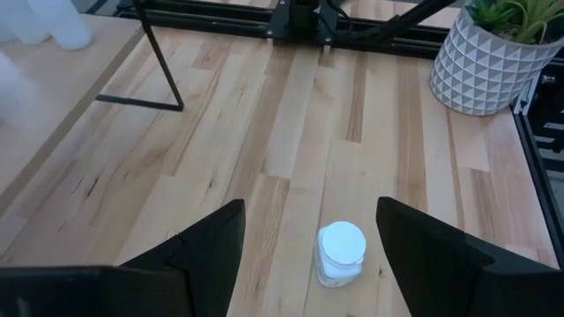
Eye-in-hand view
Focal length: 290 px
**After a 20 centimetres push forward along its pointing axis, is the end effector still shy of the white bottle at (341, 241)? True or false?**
false

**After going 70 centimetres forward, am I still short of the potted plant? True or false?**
false

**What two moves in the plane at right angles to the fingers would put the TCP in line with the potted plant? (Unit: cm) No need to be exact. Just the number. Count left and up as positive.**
[-26, 8]

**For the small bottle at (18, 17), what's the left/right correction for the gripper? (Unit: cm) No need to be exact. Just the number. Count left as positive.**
28

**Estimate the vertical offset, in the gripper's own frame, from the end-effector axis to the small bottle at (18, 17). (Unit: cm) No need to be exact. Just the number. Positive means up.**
10

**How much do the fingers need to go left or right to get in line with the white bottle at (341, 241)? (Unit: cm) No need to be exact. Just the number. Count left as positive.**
-4

